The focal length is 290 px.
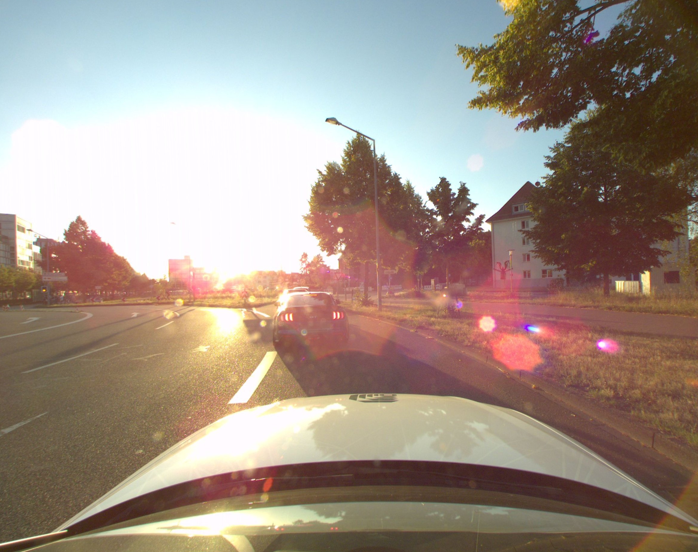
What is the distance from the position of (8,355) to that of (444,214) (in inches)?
517

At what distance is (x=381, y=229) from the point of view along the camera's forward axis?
19.5 metres

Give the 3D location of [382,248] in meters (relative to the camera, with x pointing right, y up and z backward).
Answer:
(2.26, 1.74, -18.94)

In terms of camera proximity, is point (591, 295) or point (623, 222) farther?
point (591, 295)

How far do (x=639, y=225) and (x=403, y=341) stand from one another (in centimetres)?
1338

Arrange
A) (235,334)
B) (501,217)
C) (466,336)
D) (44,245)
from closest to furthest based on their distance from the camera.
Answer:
(466,336)
(235,334)
(501,217)
(44,245)

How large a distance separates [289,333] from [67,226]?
67.7m

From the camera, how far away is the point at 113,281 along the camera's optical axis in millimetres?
65611

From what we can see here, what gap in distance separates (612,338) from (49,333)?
17111 mm

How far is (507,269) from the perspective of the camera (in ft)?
155

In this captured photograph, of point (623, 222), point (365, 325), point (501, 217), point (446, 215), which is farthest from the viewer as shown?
point (501, 217)

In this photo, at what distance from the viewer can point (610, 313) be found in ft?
33.9

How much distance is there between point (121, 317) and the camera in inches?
685

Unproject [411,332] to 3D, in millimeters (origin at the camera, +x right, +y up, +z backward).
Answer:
(2001, -1754, -8977)

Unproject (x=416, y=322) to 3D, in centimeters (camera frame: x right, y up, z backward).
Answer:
(230, -155, -962)

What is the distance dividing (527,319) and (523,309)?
3.98 metres

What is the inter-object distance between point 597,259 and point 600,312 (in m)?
3.31

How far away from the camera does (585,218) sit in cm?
1281

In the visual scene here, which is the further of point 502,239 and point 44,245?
point 44,245

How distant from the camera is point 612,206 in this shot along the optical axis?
13.4 meters

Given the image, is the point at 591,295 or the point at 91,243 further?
the point at 91,243

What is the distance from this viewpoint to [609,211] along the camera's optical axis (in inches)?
528

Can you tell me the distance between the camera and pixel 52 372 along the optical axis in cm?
567
